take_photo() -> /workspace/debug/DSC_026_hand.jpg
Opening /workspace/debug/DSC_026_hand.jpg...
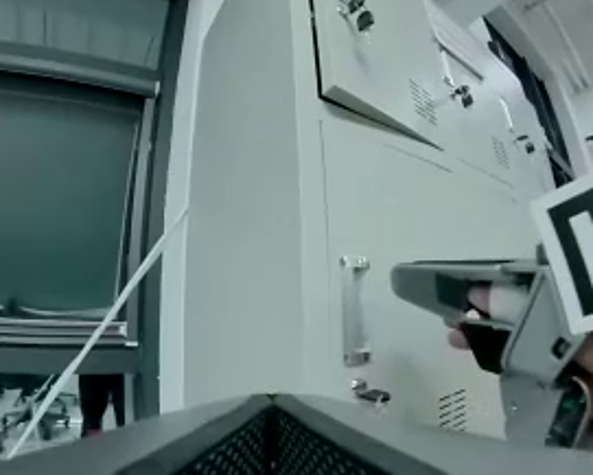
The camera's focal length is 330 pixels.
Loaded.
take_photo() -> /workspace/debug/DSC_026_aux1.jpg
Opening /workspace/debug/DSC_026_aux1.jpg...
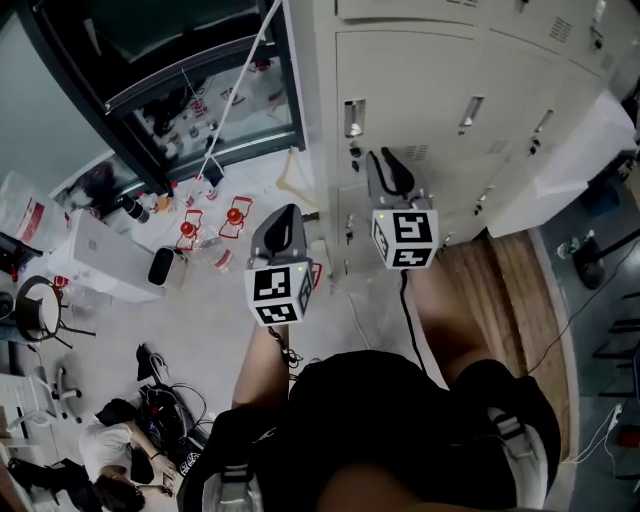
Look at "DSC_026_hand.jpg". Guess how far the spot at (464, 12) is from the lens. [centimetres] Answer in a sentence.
I'd estimate 148.8 cm.
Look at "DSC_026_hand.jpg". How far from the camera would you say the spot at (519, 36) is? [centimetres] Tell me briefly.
385.4 cm, roughly.
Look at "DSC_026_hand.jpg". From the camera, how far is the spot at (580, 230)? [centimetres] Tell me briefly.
Depth: 12.0 cm.
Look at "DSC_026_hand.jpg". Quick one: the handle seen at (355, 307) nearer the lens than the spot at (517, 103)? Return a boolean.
true
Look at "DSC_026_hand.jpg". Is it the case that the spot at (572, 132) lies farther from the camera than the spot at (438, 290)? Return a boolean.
true
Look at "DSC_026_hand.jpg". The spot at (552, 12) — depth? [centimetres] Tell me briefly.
About 350.7 cm from the camera.
